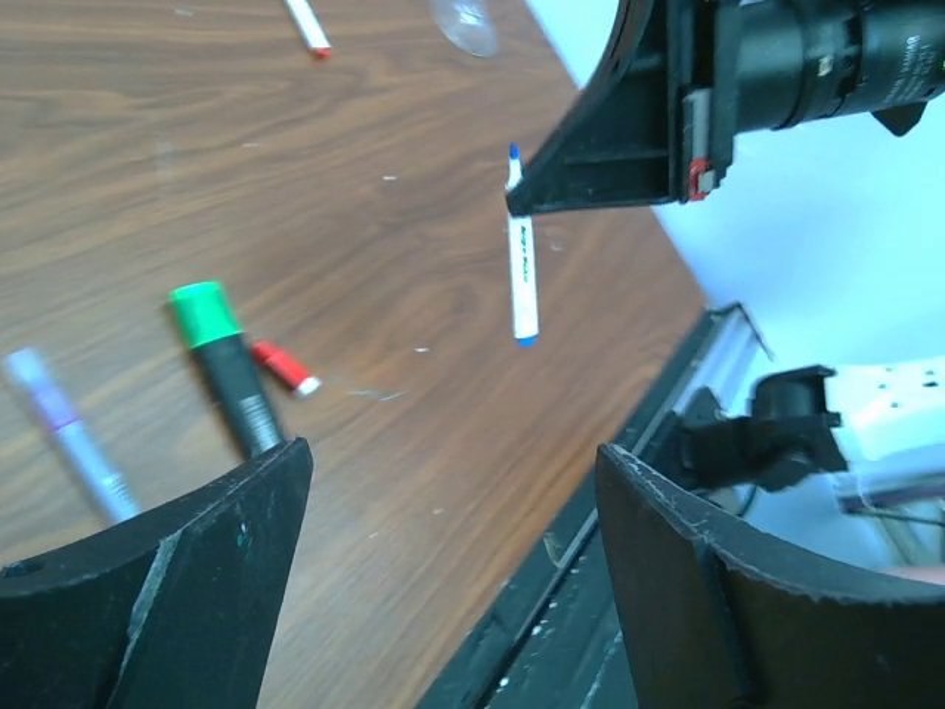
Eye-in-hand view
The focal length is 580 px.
Up or down in the image: which way must the red-tipped white pen at column 306, row 25 move to reach the marker at column 208, row 324?
down
Going sideways, which direction moves the gripper toward the marker at column 208, row 324: right or left?
left
Could you check whether the gripper is right or left of the red-tipped white pen at column 306, row 25 in this image?
right
So if the arm pushes the gripper 200 mm forward, do the fingertips end up past the red-tipped white pen at column 306, row 25 or not?
nope
